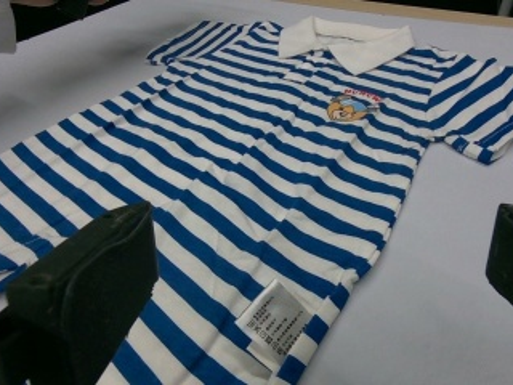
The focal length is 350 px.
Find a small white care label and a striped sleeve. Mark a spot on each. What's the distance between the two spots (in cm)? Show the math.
Small white care label: pixel (271, 321), depth ≈ 14.2 cm
Striped sleeve: pixel (491, 100), depth ≈ 25.7 cm
Offset across the image ≈ 19.8 cm
Depth offset = 25.7 − 14.2 = 11.5 cm
Straight-line distance = √(offset across the image² + depth offset²) = √(19.8² + 11.5²) = 22.9 cm
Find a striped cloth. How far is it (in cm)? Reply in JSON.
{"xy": [268, 145], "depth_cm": 24.5}
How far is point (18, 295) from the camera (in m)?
0.054
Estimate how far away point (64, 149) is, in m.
0.268
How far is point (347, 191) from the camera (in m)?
0.207
